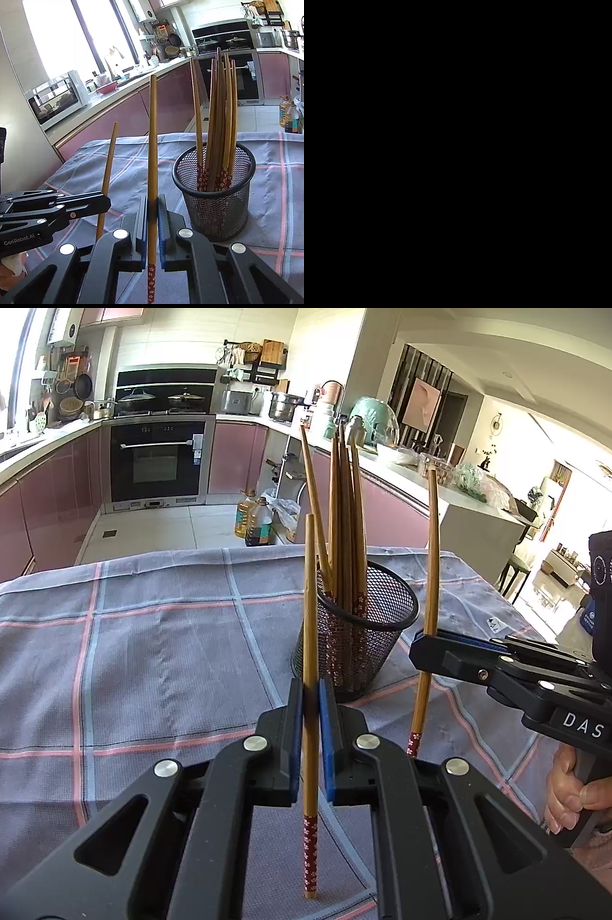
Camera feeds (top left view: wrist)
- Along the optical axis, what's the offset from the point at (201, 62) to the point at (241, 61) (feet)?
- About -1.0 feet
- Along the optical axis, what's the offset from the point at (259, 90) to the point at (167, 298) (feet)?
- About -5.7 feet
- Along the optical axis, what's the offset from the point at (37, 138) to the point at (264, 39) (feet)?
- About 3.2 feet
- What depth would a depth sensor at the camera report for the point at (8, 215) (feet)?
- About 0.3 feet
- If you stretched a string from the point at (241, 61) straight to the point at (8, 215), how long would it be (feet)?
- About 8.0 feet
